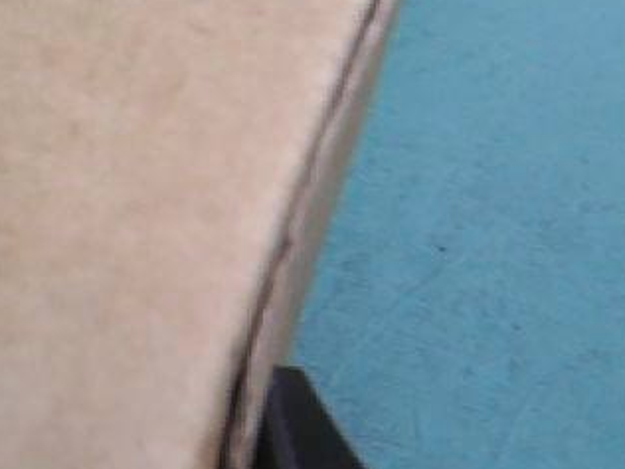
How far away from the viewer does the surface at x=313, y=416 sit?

about 108 millimetres

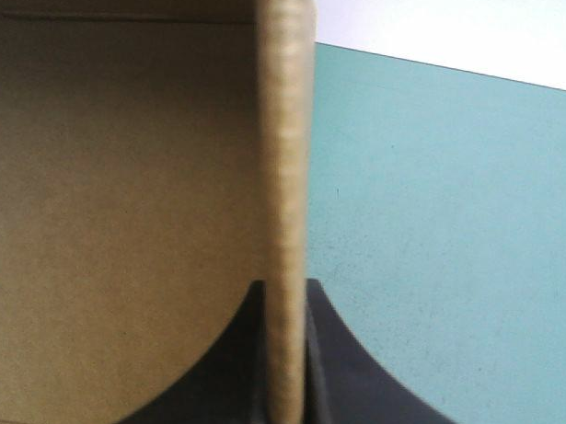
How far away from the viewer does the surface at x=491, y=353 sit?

about 429 millimetres

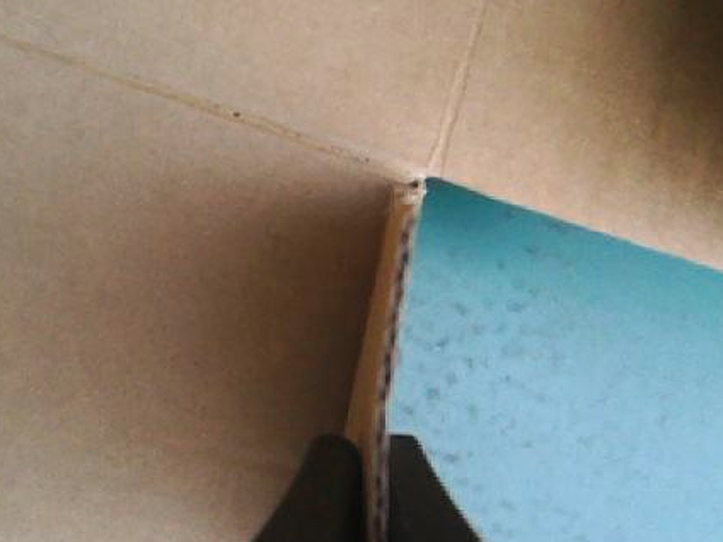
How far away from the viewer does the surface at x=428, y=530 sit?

about 92 millimetres

